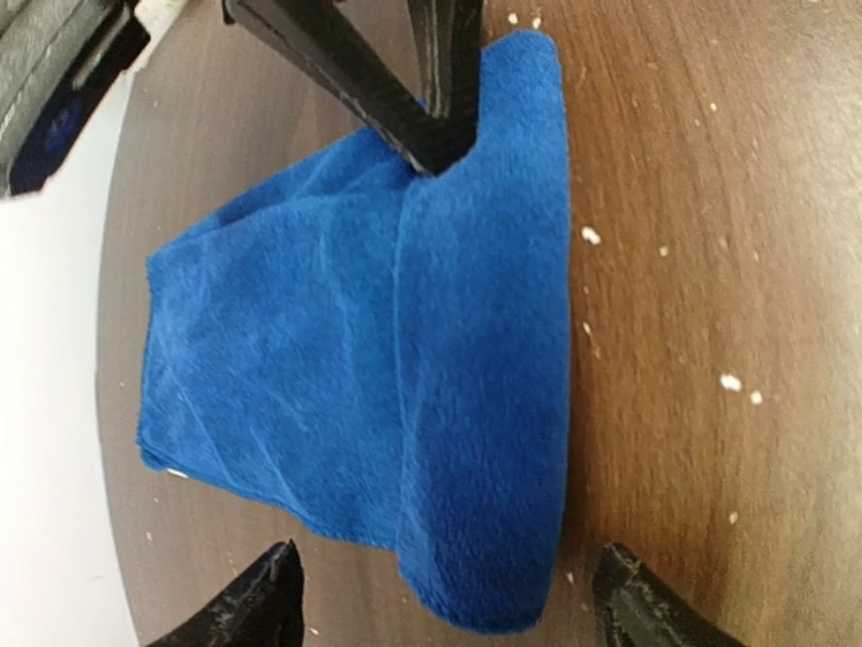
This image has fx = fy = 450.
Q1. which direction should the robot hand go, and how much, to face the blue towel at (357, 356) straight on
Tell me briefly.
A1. Adjust 2.7 cm to the left and 2.6 cm up.

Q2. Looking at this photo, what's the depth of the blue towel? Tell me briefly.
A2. Its depth is about 13.5 cm.

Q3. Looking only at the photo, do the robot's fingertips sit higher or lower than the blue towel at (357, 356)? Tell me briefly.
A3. The robot's fingertips are lower in the photo.

